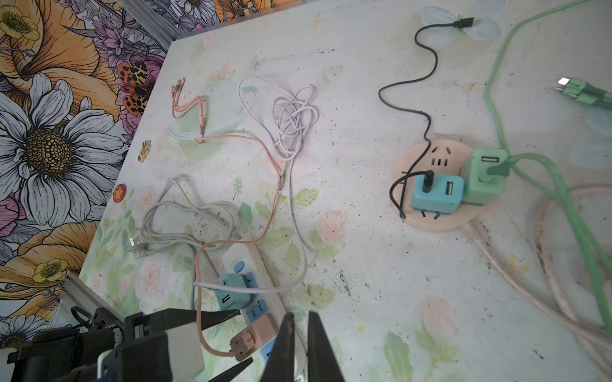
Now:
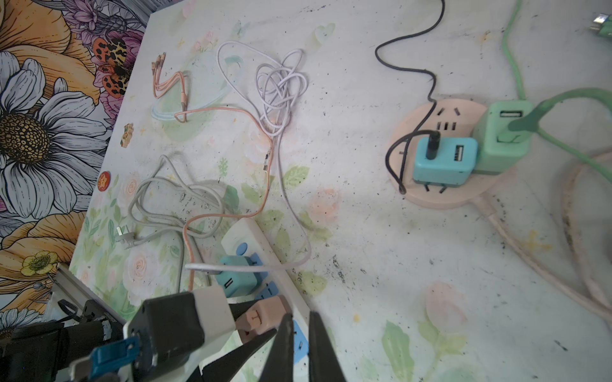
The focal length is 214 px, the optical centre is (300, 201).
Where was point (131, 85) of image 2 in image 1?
[150, 105]
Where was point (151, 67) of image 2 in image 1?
[171, 90]
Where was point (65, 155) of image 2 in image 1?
[84, 167]
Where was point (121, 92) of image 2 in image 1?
[140, 110]
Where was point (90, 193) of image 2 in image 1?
[103, 203]
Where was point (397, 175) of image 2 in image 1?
[398, 203]
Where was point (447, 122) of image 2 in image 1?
[440, 159]
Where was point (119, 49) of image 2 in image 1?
[140, 71]
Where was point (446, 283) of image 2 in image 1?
[441, 298]
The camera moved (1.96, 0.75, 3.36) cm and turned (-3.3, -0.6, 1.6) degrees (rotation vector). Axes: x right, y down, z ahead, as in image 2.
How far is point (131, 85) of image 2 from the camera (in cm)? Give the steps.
Same point in image 1: (150, 105)
Lens distortion: small, but non-square pixels can throw off triangulation
Estimated depth ≈ 58.9 cm
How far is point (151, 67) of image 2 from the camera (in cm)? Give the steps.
Same point in image 1: (171, 90)
Lens distortion: small, but non-square pixels can throw off triangulation
Estimated depth ≈ 55.4 cm
